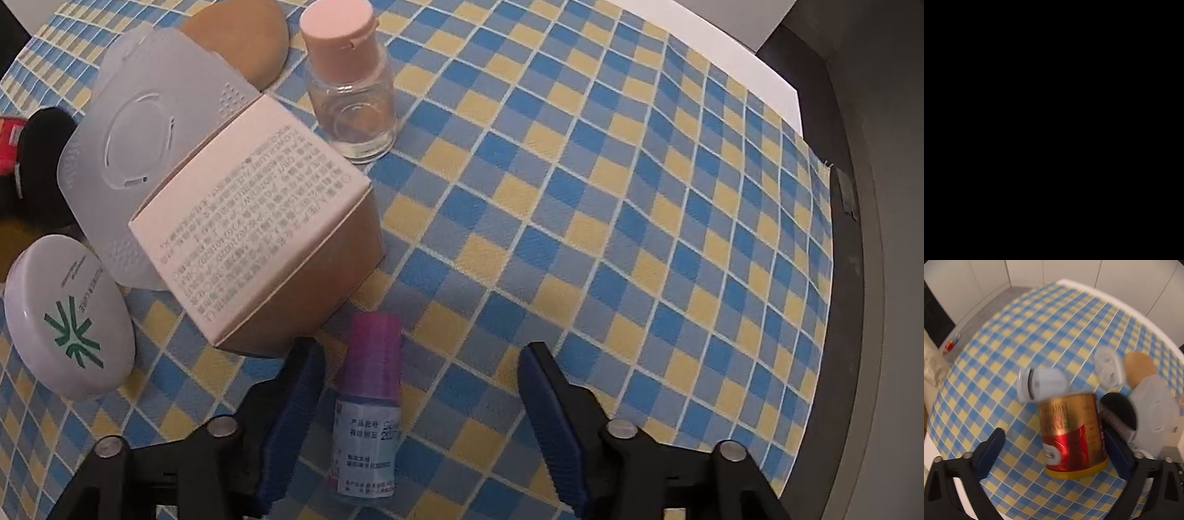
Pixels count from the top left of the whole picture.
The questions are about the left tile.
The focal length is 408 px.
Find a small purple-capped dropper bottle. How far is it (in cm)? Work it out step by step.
Pixel: (368, 415)
Opposite edges: (335, 403), (401, 407)
Apparent size = √((401 − 335)² + (407 − 403)²) = 66 px
Physical size ≈ 1.8 cm
Distance from the camera = focal length × physical size / apparent size = 408 × 1.8 / 66 = 11.1 cm
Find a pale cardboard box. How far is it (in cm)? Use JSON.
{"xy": [258, 217], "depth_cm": 8.4}
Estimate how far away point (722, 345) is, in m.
0.121
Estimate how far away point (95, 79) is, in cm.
16.8
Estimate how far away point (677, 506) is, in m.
0.059
